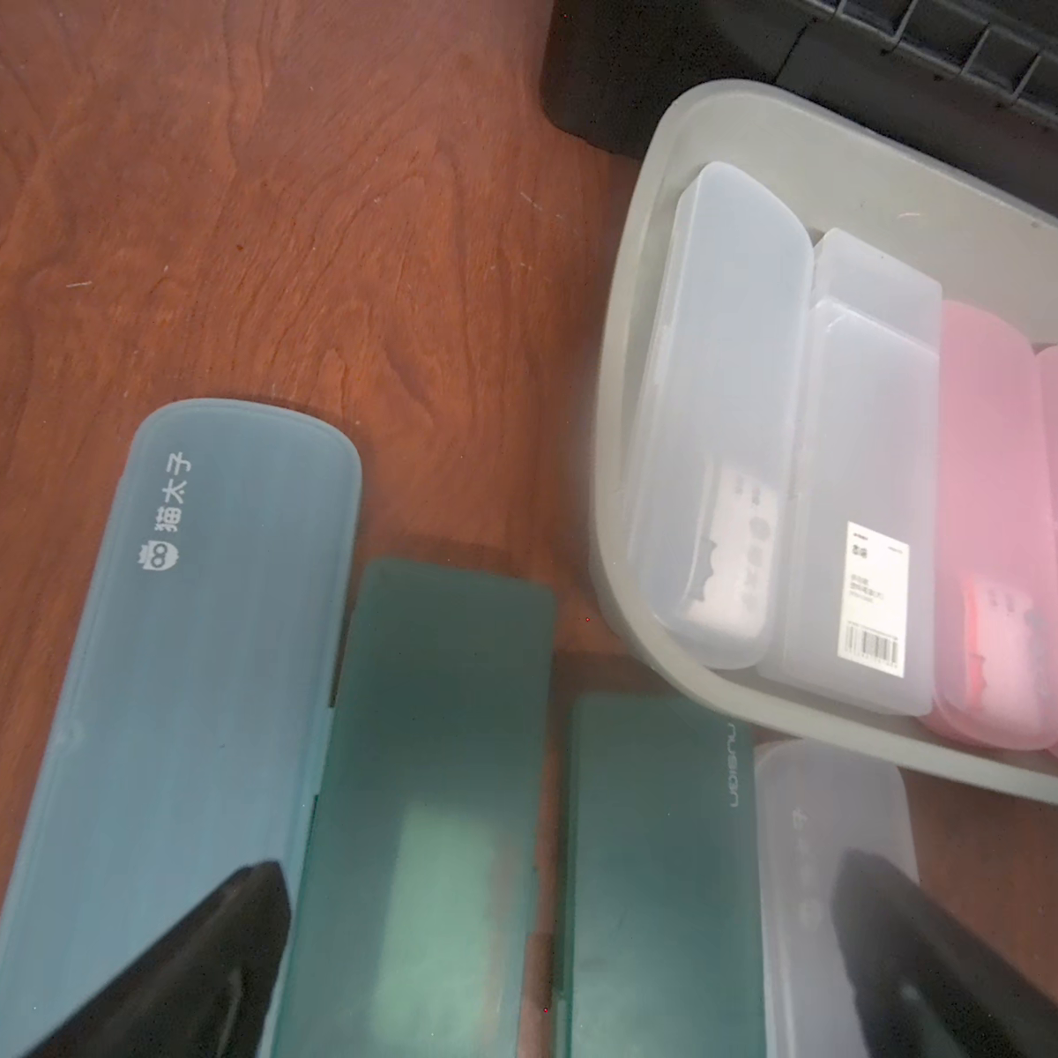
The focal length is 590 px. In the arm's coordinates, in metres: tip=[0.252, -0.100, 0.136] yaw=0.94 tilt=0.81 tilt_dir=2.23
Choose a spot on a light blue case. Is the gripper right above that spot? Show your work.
Light blue case: at (194, 718)
Going straight down, the gripper lands at: (478, 811)
Gap right in the picture ≈ -0.087 m
Gap up in the picture ≈ 0.027 m
Picture right, in the arm's axes = (cos(yaw), sin(yaw)) = (cos(0.94), sin(0.94)) = (0.590, 0.808)
Picture up, in the arm's axes = (-sin(yaw), cos(yaw)) = (-0.808, 0.590)
Move = gap right × picture right + gap up × picture up = -0.087 × (0.590, 0.808) + 0.027 × (-0.808, 0.590) = (-0.073, -0.054) m
Target = tip + move = (0.252, -0.100) + (-0.073, -0.054) = (0.179, -0.154) m
Distance to move = √((-0.073)² + (-0.054)²) = 0.091 m
Lined up (within 0.02 m)? 0.091 ≥ 0.02, so no
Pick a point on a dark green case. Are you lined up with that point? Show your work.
Dark green case: at (659, 986)
Going straight down, the gripper lands at: (478, 811)
Gap right in the picture ≈ 0.060 m
Gap up in the picture ≈ -0.052 m
Picture right, in the arm's axes = (cos(yaw), sin(yaw)) = (cos(0.94), sin(0.94)) = (0.590, 0.808)
Picture up, in the arm's axes = (-sin(yaw), cos(yaw)) = (-0.808, 0.590)
Move = gap right × picture right + gap up × picture up = 0.060 × (0.590, 0.808) + (-0.052) × (-0.808, 0.590) = (0.077, 0.018) m
Target = tip + move = (0.252, -0.100) + (0.077, 0.018) = (0.329, -0.082) m
Distance to move = √(0.077² + 0.018²) = 0.079 m
Lined up (within 0.02 m)? 0.079 ≥ 0.02, so no
